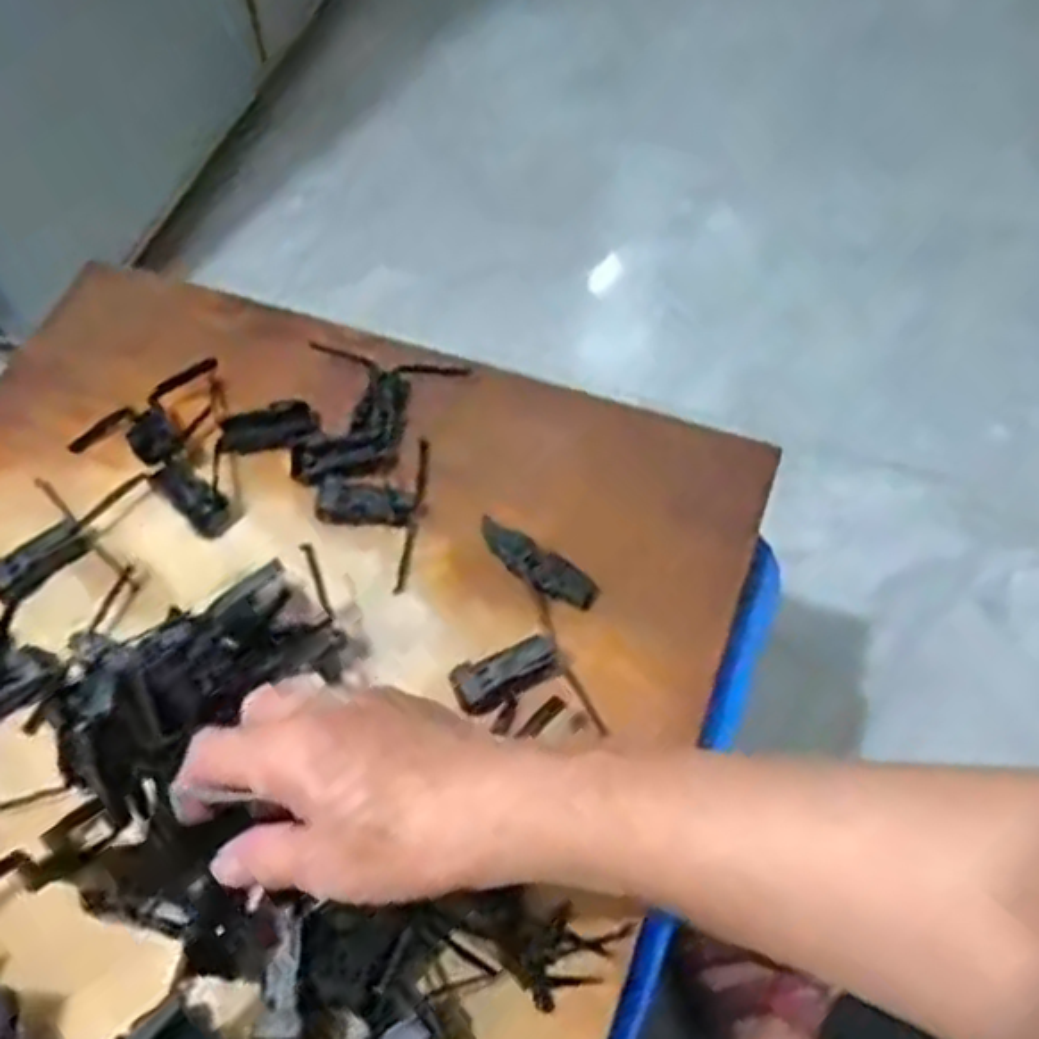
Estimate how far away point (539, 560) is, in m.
0.511
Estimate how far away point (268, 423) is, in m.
0.547
